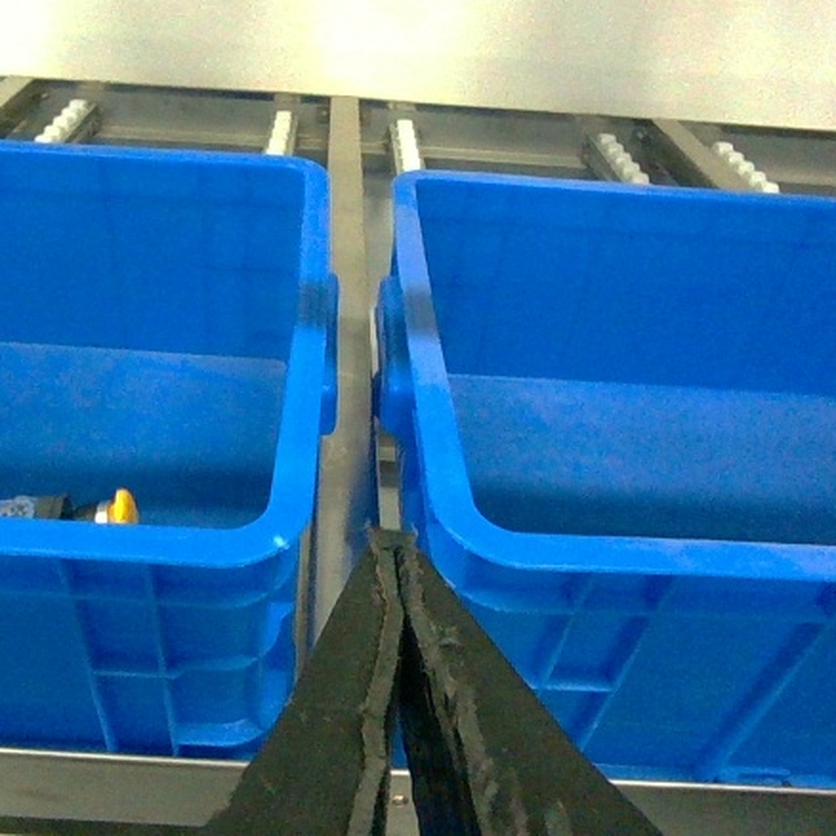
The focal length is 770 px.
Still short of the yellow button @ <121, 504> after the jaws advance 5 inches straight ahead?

Yes

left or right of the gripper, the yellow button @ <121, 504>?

left

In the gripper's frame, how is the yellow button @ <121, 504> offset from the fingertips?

4.7 inches left, then 7.5 inches down, then 10.0 inches forward

